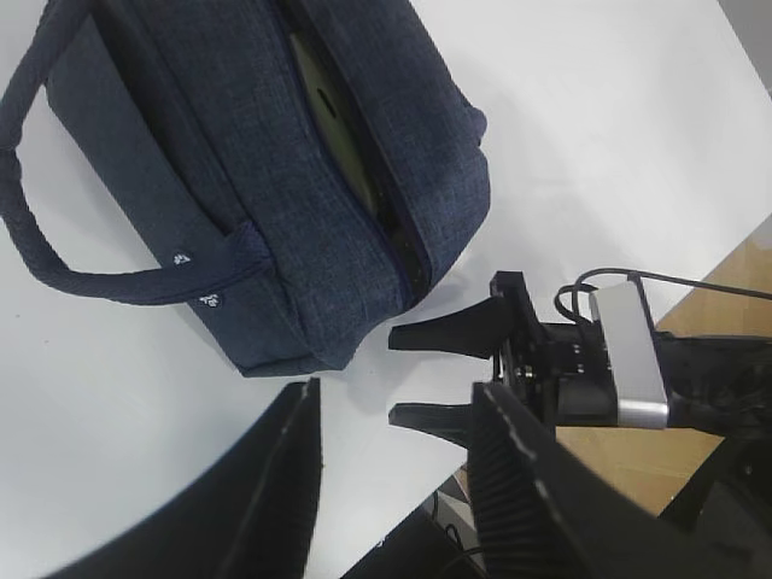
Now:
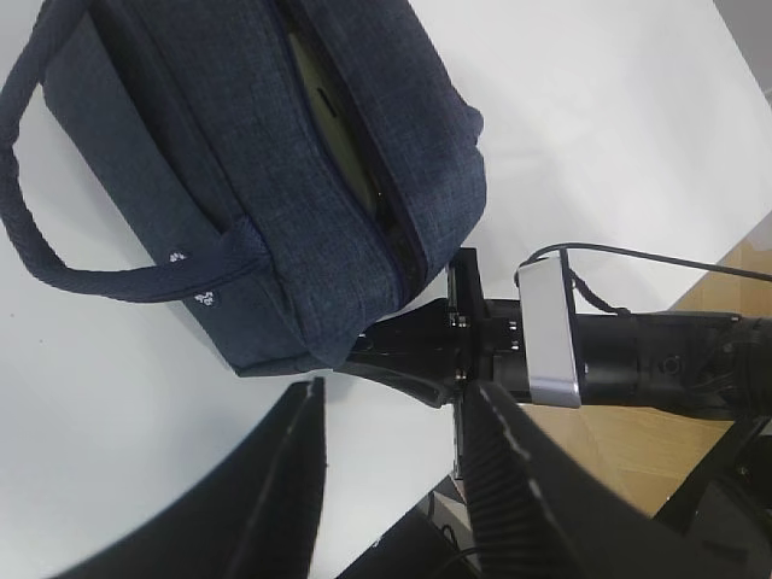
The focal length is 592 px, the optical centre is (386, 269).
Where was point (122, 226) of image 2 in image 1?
[126, 228]
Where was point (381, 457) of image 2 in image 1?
[385, 459]
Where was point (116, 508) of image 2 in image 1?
[120, 510]
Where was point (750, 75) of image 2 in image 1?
[755, 74]
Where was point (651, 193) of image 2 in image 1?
[655, 193]
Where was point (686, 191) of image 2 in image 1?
[691, 191]
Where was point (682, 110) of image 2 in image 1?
[686, 109]
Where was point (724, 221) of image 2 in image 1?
[728, 221]
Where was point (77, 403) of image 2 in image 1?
[82, 405]
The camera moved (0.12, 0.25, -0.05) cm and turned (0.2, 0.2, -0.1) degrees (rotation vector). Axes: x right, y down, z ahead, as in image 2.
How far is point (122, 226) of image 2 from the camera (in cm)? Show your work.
Same point in image 1: (126, 228)
Lens distortion: small
Without the rotation = (126, 228) rotated by (-0.2, -0.2, 0.1) degrees = (124, 230)
Shift in y = 230 - 226 = 4 px, too small to triangulate
Estimated depth: about 38.9 cm
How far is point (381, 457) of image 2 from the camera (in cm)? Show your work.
Same point in image 1: (385, 459)
Lens distortion: small
Without the rotation = (385, 459) rotated by (-0.2, -0.2, 0.1) degrees = (383, 461)
Shift in y = 461 - 457 = 4 px, too small to triangulate
Estimated depth: about 43.8 cm
